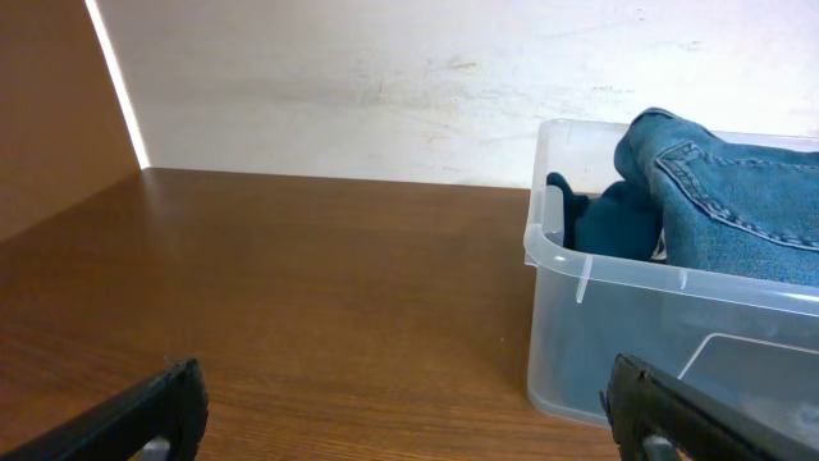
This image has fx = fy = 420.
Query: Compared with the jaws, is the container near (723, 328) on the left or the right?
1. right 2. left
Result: 1. right
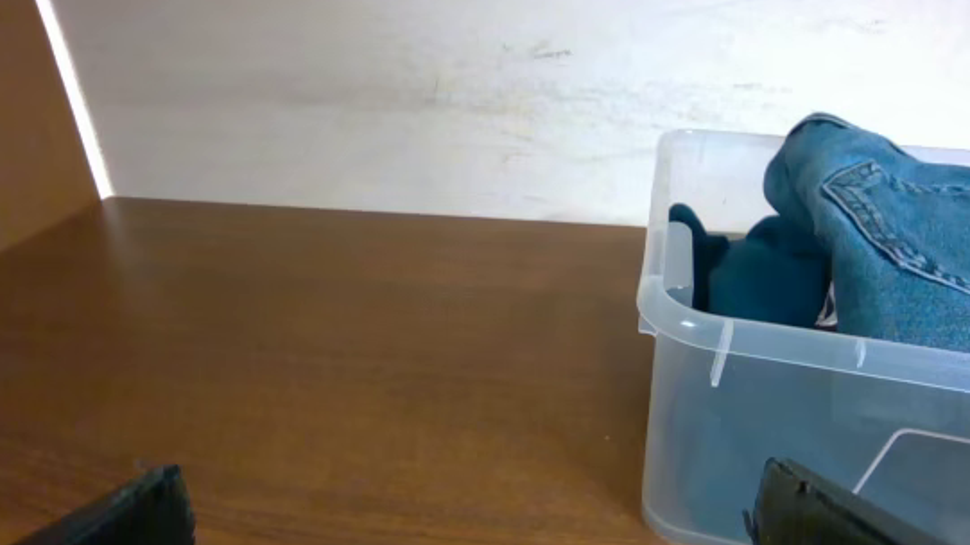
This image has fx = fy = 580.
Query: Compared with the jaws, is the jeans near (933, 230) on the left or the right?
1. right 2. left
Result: 1. right
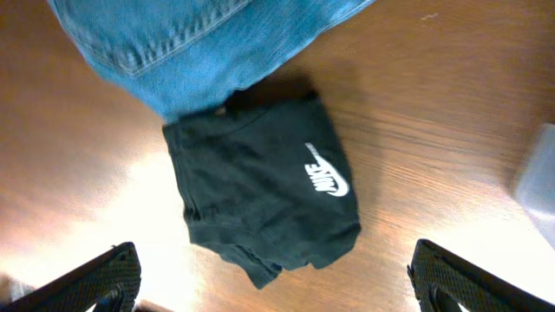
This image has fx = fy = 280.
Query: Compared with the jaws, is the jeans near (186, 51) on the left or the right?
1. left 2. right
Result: 1. left
